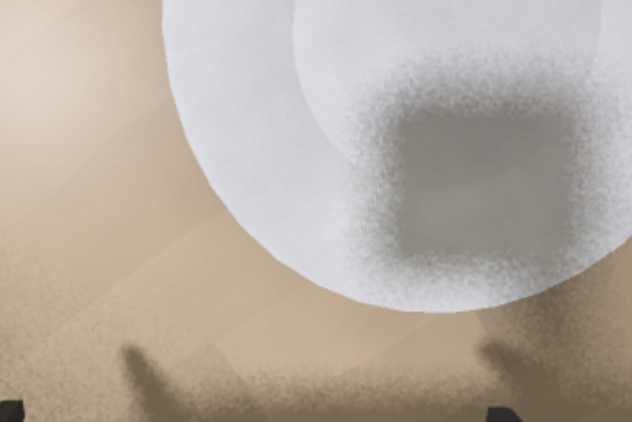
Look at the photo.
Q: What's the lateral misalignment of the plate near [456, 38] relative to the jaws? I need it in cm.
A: 5.8 cm to the right
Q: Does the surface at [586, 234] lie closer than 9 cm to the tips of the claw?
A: No
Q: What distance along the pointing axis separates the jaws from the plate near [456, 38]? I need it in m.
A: 0.070 m
